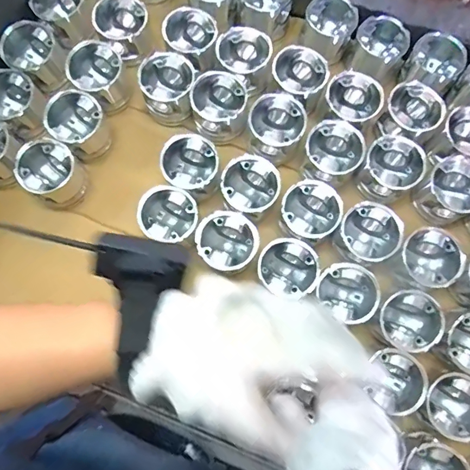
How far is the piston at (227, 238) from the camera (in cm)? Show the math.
Endpoints: (194, 241), (260, 241)
Physical size ≈ 10.6 cm
Size in pixels = 260 - 194 = 66 px
Focal length ≈ 430 px
Distance from the camera = focal length · physical size / size in pixels = 430 · 10.6 / 66 = 69.1 cm
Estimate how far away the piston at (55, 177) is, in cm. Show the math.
Endpoints: (13, 174), (86, 174)
Physical size ≈ 12.1 cm
Size in pixels = 86 - 13 = 73 px
Distance from the camera = focal length · physical size / size in pixels = 430 · 12.1 / 73 = 71.3 cm
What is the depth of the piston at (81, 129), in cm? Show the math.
Endpoints: (49, 99), (110, 147)
Physical size ≈ 13.3 cm
Size in pixels = √((110 - 49)² + (147 - 99)²) = 78 px
Distance from the camera = focal length · physical size / size in pixels = 430 · 13.3 / 78 = 73.3 cm
